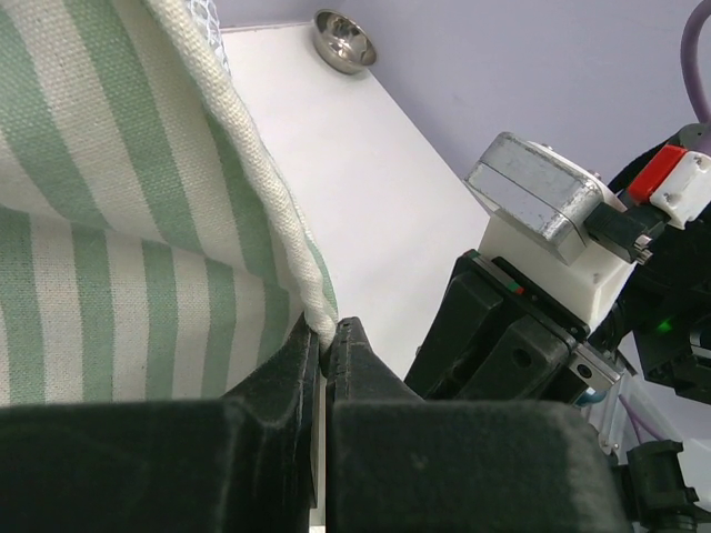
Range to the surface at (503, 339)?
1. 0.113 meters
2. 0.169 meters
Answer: 2. 0.169 meters
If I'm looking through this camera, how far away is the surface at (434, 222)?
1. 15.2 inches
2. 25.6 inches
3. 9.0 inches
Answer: 2. 25.6 inches
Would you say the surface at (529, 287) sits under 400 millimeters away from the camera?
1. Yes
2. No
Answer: 1. Yes
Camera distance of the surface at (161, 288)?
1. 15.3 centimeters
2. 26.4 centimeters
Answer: 1. 15.3 centimeters
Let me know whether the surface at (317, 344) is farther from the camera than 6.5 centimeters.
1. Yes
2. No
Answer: 1. Yes
